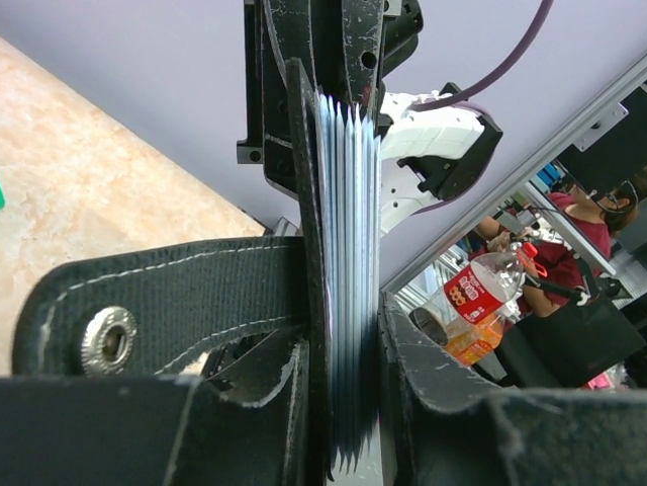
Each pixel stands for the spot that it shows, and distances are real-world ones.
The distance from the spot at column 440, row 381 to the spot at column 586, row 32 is 86.8cm.
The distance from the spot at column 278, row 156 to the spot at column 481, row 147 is 36.6cm.
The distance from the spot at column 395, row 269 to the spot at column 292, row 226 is 25.8cm.
